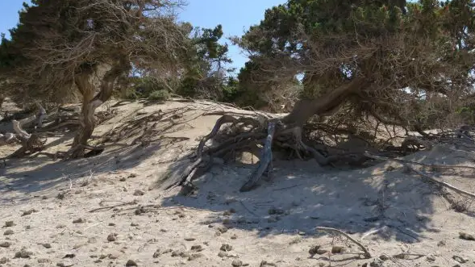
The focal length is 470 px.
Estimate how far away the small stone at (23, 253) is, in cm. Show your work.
Edges: (14, 254), (32, 254)
Real span: about 18.1 cm
Span in pixels = 32 - 14 = 18 px
Distance = focal length * real span / span in pixels = 470 * 18.1 / 18 = 472.6 cm
